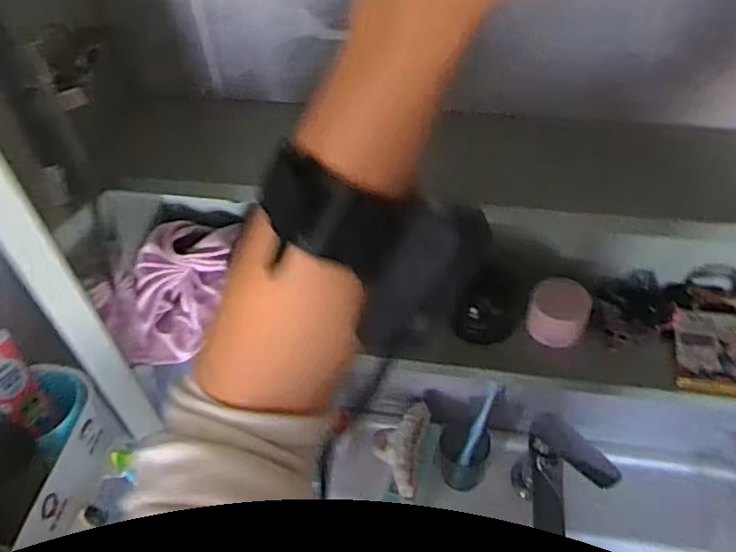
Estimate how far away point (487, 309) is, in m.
0.551
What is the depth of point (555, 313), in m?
0.566
